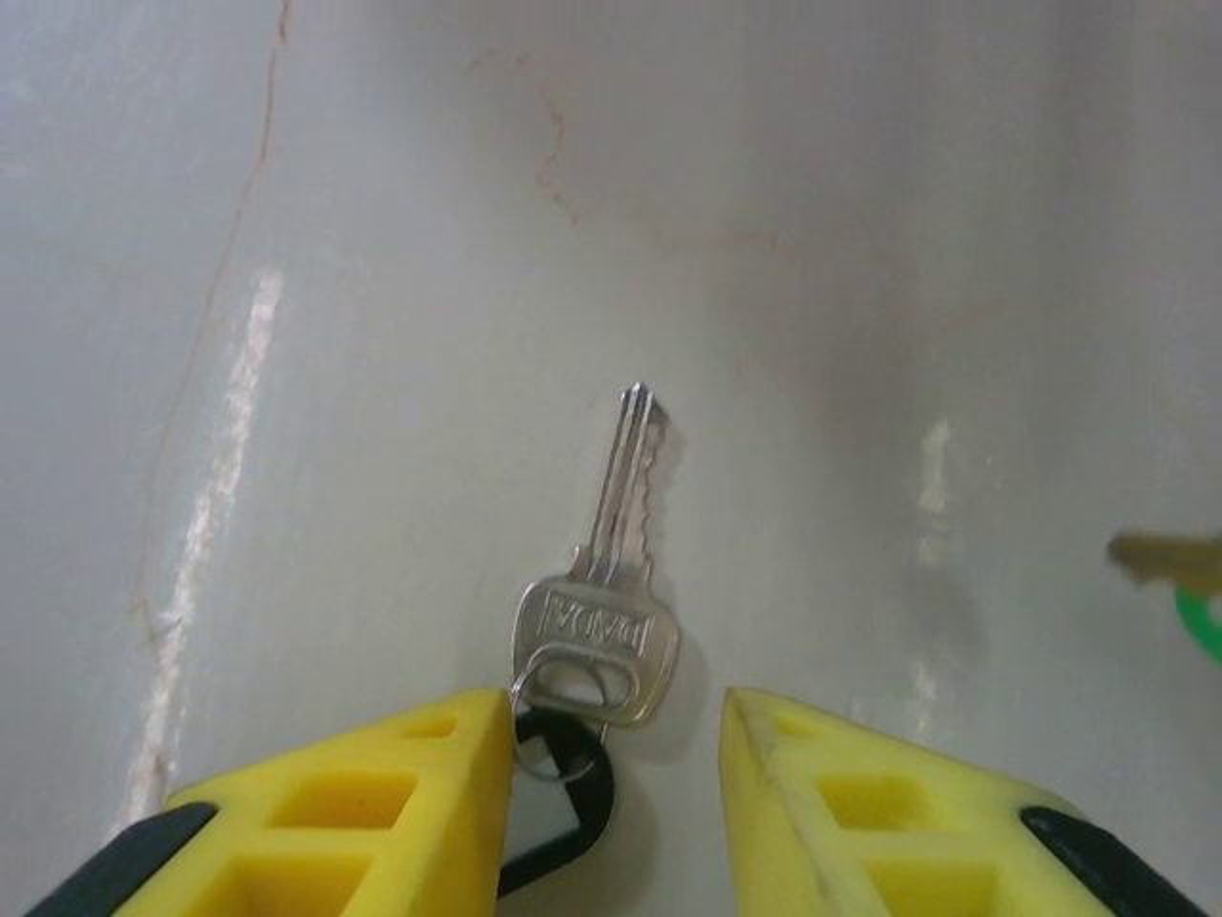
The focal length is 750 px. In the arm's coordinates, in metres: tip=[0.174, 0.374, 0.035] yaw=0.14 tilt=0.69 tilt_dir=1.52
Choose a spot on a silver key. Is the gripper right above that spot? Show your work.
Silver key: pixel (611, 593)
Going straight down, the gripper lands at: (595, 707)
Offset right in the picture ≈ 0.003 m
Offset up in the picture ≈ 0.018 m
Picture right, in the arm's axes = (cos(yaw), sin(yaw)) = (cos(0.14), sin(0.14)) = (0.990, 0.140)
Picture up, in the arm's axes = (-sin(yaw), cos(yaw)) = (-0.140, 0.990)
Move = offset right · picture right + offset up · picture up = 0.003 · (0.990, 0.140) + 0.018 · (-0.140, 0.990) = (0.000, 0.018) m
Goal = tip + move = (0.174, 0.374) + (0.000, 0.018) = (0.174, 0.392) m
Length of the move = √(0.000² + 0.018²) = 0.018 m
Lined up (within 0.02 m)? 0.018 < 0.02, so yes
